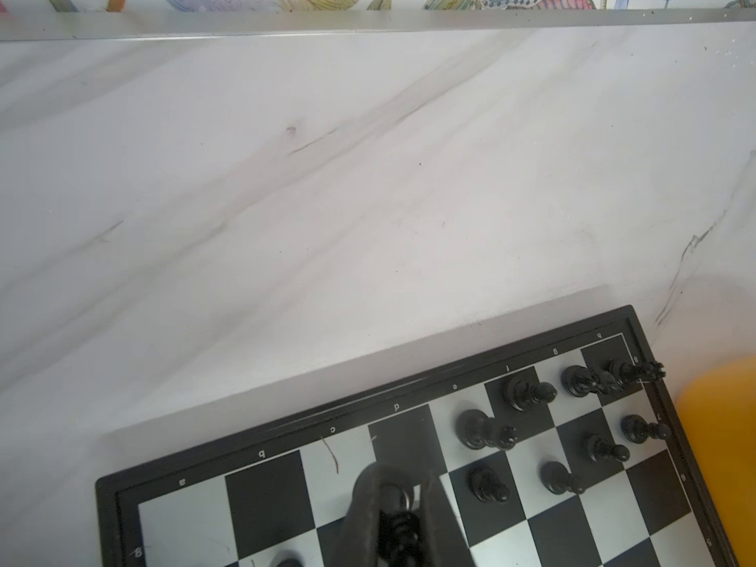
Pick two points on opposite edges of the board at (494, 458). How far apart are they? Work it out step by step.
Actual size ≈ 30.3 cm
Edges: (161, 458), (692, 458)
Size in the image = 692 − 161 = 531 px
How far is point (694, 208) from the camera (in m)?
0.303
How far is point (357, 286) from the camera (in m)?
0.223
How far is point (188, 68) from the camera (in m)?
0.238
